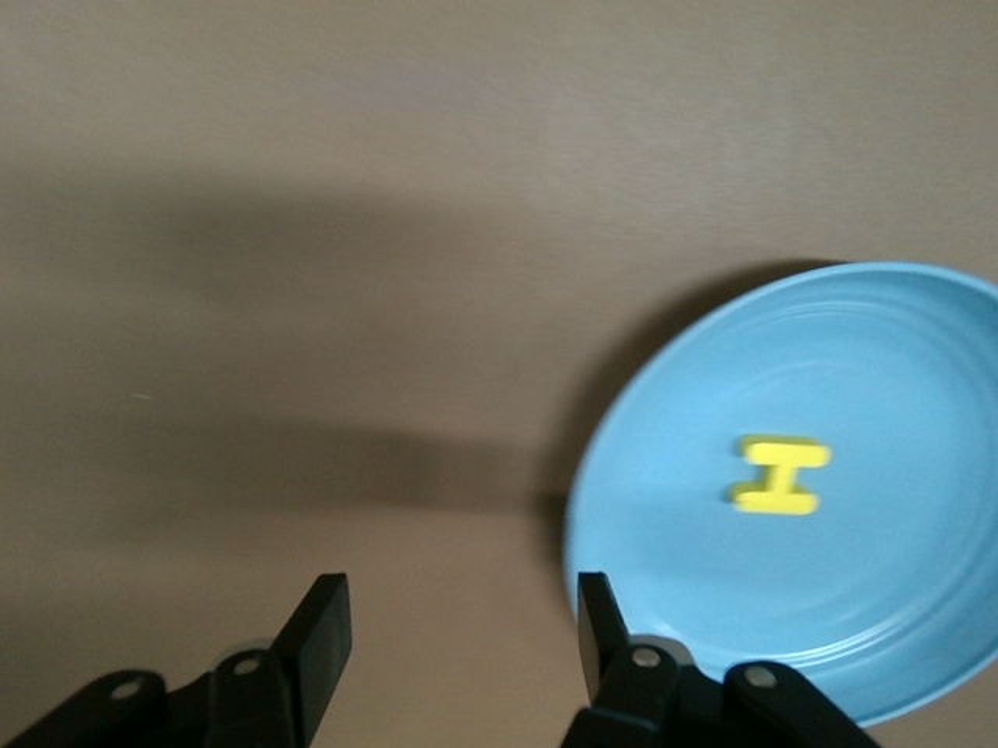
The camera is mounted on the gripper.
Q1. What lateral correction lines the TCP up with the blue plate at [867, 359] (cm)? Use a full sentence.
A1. Centering the tool tip on the blue plate at [867, 359] calls for a sideways translation of 14.5 cm to the right.

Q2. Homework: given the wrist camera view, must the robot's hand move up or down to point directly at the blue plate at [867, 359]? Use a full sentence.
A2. In the wrist camera frame, the gripper points at the blue plate at [867, 359] by going up.

